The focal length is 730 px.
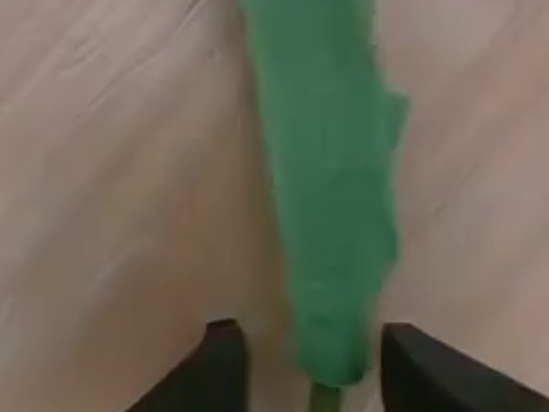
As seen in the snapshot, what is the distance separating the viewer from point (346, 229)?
0.102 m

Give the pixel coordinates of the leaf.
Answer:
[317,166]

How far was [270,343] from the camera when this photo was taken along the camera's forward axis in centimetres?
10.9

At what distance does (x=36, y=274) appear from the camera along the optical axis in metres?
0.101

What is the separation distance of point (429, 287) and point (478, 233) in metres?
0.011

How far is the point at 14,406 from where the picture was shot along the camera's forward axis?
0.101 m

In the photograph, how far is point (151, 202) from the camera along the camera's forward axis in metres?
0.104

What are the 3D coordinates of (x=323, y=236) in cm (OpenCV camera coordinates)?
(0.7, 0.4, 10.1)

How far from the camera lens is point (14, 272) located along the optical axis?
10.0cm

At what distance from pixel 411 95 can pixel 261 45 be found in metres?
0.026

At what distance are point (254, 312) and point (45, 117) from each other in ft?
0.134

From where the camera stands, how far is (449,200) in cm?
11.3

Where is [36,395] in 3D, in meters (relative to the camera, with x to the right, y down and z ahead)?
(-0.034, 0.027, 0.102)

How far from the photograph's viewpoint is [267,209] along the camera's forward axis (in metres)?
0.107
